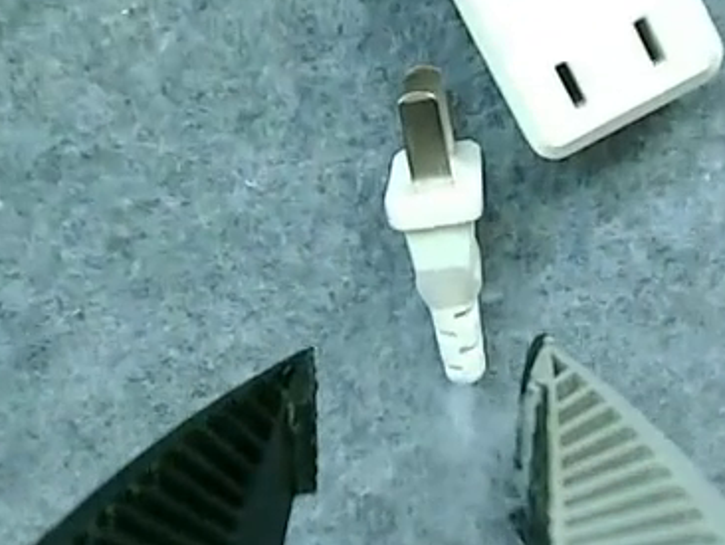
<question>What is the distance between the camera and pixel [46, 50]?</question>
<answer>Pixel [46, 50] sits about 0.146 m away.</answer>
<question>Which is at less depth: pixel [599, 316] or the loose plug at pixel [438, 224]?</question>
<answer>It looks like the loose plug at pixel [438, 224] is nearer.</answer>
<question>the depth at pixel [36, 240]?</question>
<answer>0.156 m from the camera.</answer>
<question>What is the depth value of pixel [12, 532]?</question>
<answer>It's about 0.176 m away.</answer>
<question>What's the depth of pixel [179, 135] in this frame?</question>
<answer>0.150 m or so.</answer>
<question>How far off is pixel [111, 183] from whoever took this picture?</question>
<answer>It's roughly 0.152 m from the lens.</answer>
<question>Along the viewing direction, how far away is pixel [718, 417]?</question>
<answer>Depth: 0.162 m.</answer>
